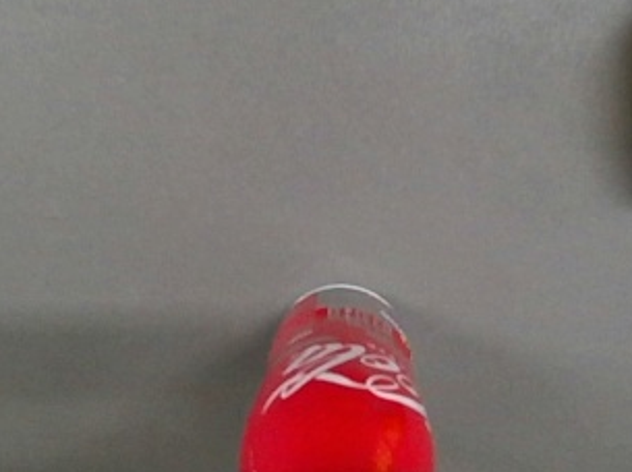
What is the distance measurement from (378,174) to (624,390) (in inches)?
5.07

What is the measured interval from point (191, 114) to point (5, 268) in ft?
0.309

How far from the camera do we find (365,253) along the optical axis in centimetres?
30.5

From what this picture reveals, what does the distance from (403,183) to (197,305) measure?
0.300ft

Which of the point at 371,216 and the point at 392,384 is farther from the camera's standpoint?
the point at 371,216

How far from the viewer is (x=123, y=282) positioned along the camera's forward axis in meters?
0.309

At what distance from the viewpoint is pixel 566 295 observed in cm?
30.6

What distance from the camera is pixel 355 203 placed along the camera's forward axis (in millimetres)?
303

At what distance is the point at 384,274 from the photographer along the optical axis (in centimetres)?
30.6

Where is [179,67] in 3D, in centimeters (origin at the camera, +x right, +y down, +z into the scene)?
(-5.1, -6.2, 29.7)

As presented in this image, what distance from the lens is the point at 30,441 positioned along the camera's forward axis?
318 millimetres

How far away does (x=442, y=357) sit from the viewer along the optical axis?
31.0 cm

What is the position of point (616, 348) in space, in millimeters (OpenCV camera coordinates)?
(117, 44, 308)

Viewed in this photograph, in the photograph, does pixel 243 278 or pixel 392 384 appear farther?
pixel 243 278

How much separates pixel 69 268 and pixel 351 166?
0.115 m

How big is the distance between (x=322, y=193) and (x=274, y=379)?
112 mm

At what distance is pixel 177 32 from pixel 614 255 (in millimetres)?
184

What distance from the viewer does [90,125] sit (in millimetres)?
300

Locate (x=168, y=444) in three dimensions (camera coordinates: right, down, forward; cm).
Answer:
(-5.9, 8.3, 31.7)

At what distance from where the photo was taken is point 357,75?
0.971 feet

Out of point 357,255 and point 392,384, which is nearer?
point 392,384
